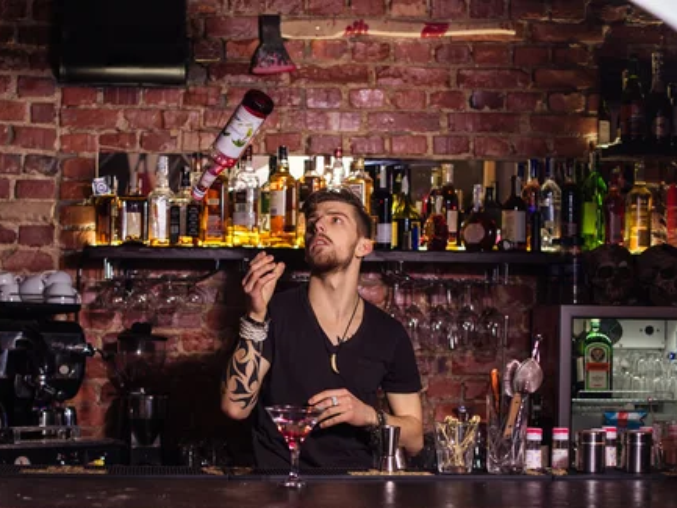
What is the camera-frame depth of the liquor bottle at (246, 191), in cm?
415.2
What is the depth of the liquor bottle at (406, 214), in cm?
428.5
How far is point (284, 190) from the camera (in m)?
4.18
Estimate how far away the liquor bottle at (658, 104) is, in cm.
436.7
